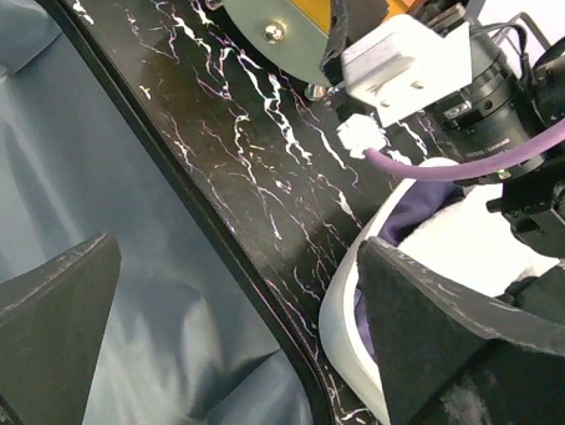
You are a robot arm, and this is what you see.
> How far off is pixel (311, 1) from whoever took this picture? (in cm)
46.0 centimetres.
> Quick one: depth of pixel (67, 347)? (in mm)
107 millimetres.
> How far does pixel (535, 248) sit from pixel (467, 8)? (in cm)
18.2 centimetres.
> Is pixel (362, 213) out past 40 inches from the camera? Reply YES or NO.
NO.
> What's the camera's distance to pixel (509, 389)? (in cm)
7.0 centimetres.
